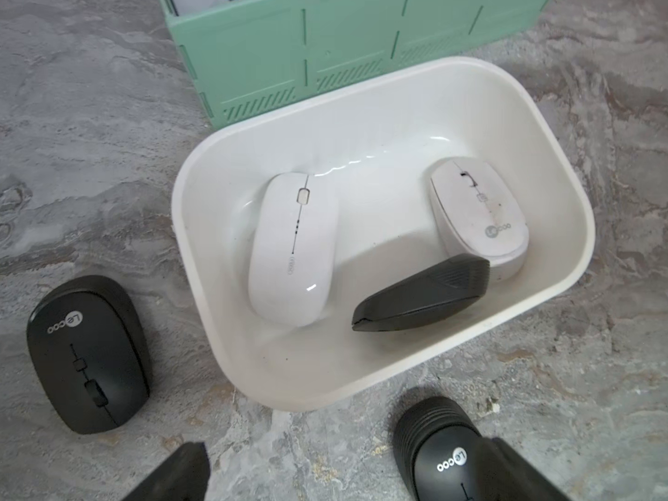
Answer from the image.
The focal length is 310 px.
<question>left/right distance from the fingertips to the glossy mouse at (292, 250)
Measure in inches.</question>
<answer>1.3 inches left</answer>
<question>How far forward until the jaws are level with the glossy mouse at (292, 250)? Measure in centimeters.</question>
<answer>13.1 centimeters</answer>
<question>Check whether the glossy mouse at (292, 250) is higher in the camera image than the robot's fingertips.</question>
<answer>yes</answer>
